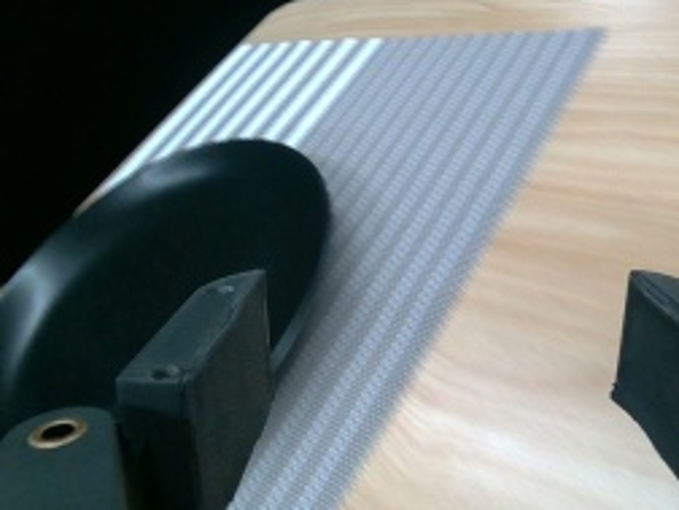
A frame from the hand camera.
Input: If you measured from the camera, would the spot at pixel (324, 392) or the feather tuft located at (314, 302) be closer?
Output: I can't find the feather tuft in this picture.
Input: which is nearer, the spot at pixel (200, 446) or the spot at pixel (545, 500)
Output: the spot at pixel (200, 446)
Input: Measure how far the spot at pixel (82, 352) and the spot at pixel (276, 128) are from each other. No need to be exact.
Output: roughly 0.18 metres
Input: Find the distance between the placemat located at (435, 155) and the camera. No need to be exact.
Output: roughly 0.30 metres
